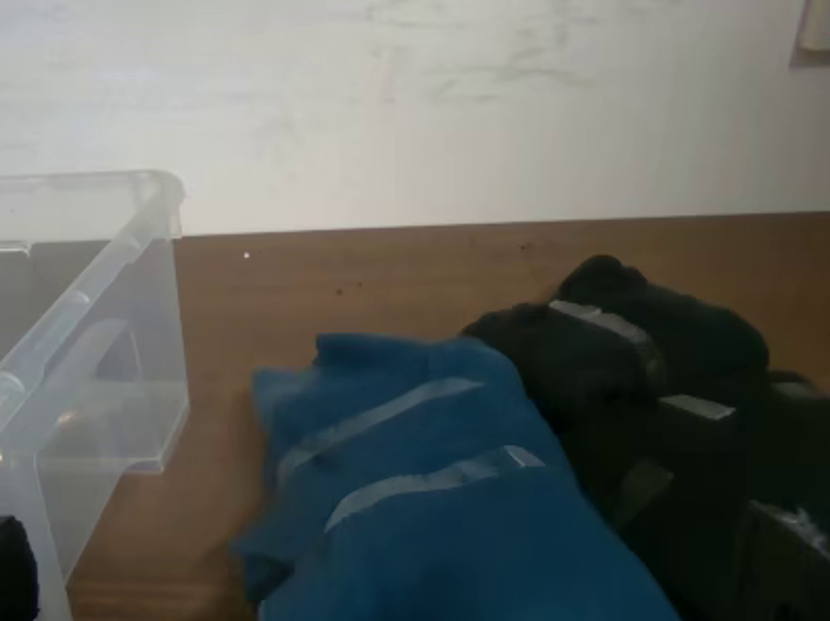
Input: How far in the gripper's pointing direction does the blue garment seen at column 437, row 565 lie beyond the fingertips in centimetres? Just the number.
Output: 7.9
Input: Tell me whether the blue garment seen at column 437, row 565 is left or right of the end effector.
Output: right
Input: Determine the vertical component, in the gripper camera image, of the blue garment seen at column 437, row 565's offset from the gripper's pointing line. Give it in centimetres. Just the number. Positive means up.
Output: -8.3
